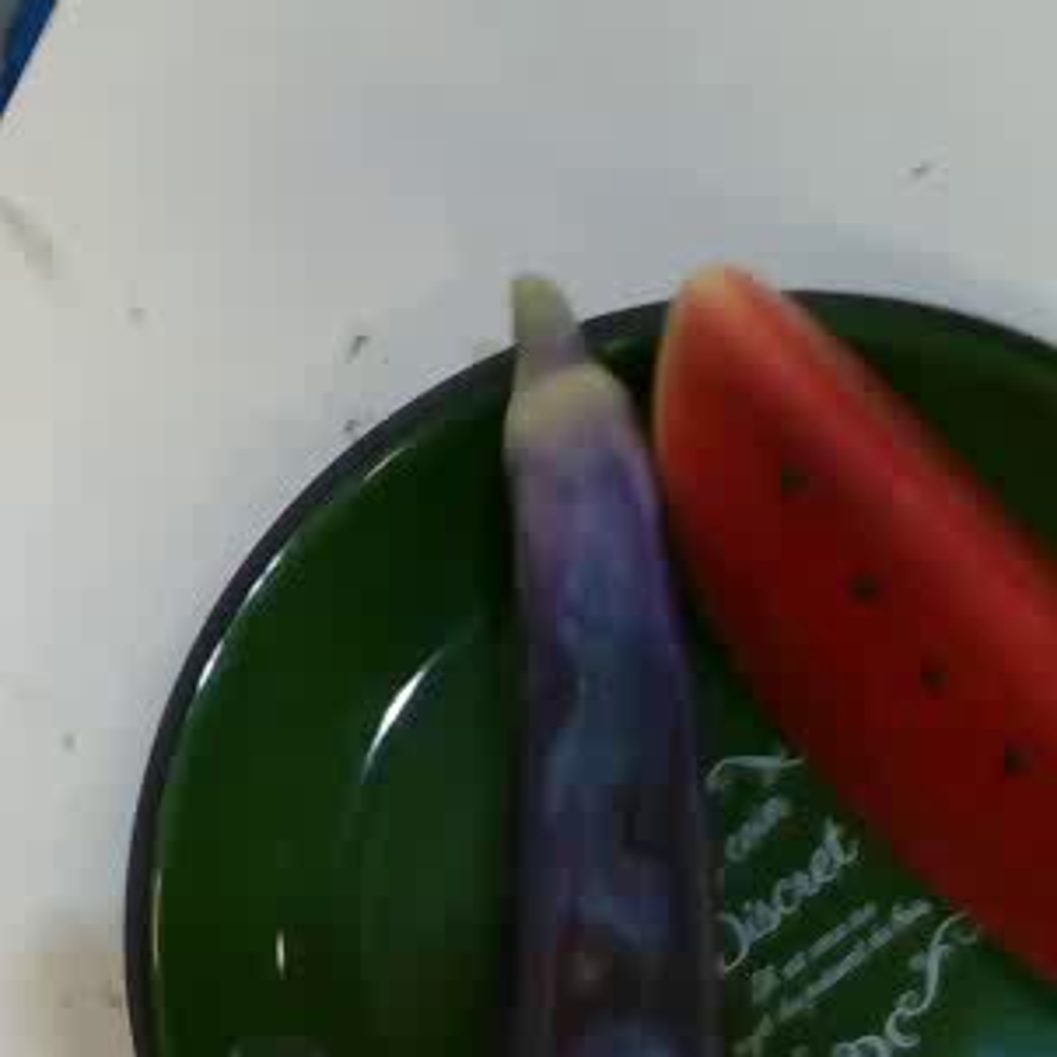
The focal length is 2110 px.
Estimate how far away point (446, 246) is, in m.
0.43
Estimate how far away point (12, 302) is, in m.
0.45
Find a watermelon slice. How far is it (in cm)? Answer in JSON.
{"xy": [985, 694], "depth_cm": 34.1}
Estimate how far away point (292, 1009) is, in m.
0.40
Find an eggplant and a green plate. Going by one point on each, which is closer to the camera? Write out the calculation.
Eggplant: pixel (603, 939), depth ≈ 35.4 cm
Green plate: pixel (320, 901), depth ≈ 40.5 cm
Comparison: 35.4 < 40.5
Closer to the camera: eggplant
